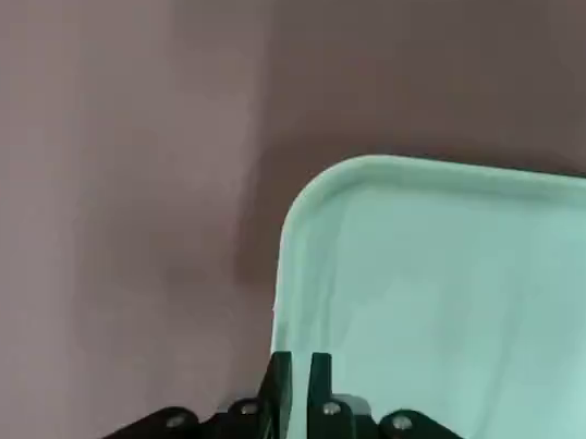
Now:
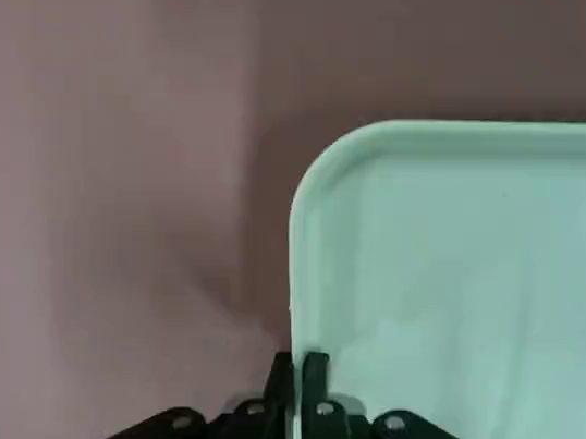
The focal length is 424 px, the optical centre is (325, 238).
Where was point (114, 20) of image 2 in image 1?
[142, 45]
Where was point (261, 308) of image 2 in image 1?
[254, 307]
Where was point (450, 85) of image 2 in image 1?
[431, 121]
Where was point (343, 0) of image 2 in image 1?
[343, 43]
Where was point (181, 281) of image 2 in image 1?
[183, 279]
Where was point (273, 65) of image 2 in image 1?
[279, 94]
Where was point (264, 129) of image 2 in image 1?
[267, 148]
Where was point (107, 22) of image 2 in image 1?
[135, 46]
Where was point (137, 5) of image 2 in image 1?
[163, 34]
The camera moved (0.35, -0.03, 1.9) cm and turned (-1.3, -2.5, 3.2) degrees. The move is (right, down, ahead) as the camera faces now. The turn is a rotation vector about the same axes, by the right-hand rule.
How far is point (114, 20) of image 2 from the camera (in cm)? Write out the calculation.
In image 1: (142, 45)
Lens distortion: small
Corrected for the turn = (142, 45) rotated by (1.3, 2.5, -3.2) degrees = (151, 47)
Shift in x = 151 - 114 = 37 px
Pixels from centre = 151 - 325 = -174 px
Depth = (focal length × move right - pixels from centre × move ahead) / shift = (424 × 0.35 - (-174) × 1.9) / 37 = (148.4 - (-330.6)) / 37 = 479 / 37 = 12.9 cm
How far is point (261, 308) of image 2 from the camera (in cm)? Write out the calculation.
In image 1: (254, 307)
Lens distortion: small
Corrected for the turn = (254, 307) rotated by (1.3, 2.5, -3.2) degrees = (277, 300)
Shift in x = 277 - 261 = 16 px
Pixels from centre = 277 - 325 = -48 px
Depth = (focal length × move right - pixels from centre × move ahead) / shift = (424 × 0.35 - (-48) × 1.9) / 16 = (148.4 - (-91.2)) / 16 = 239.6 / 16 = 15.0 cm
